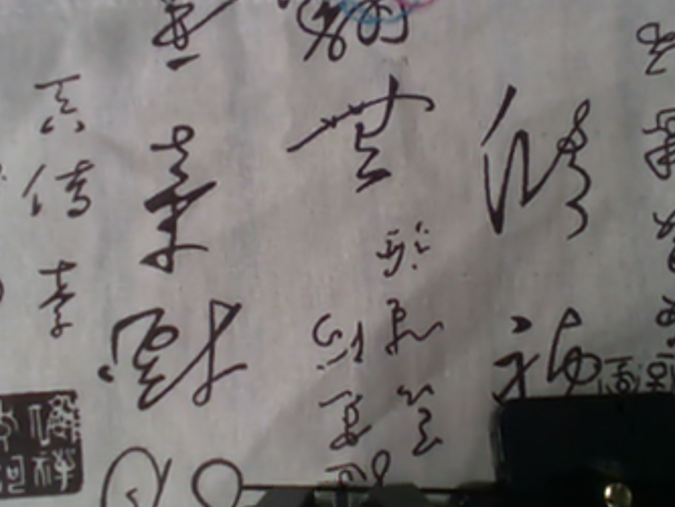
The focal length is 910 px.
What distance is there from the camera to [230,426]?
271mm

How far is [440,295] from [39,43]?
13.9 centimetres

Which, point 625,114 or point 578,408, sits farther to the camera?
point 625,114

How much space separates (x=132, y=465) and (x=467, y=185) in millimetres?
129

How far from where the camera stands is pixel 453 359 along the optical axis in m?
0.273

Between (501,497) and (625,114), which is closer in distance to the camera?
(501,497)

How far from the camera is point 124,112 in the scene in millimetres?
274

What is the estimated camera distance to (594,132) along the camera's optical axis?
27.8 centimetres

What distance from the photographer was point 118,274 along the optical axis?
0.894ft

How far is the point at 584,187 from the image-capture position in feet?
0.908

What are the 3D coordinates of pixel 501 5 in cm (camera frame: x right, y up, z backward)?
(5.0, 7.6, -27.8)

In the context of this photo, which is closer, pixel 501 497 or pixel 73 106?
pixel 501 497

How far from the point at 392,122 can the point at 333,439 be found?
9.6 centimetres

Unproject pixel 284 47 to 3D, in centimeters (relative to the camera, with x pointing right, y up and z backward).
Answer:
(-1.6, 6.2, -27.5)

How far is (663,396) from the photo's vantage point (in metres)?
0.259

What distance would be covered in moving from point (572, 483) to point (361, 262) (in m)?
0.086

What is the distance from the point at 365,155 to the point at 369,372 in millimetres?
65

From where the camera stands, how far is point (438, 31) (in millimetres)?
277

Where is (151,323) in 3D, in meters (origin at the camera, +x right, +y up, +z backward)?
(-0.055, -0.021, -0.272)

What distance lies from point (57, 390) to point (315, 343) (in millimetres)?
76

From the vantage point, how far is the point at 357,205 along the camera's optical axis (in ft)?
0.899
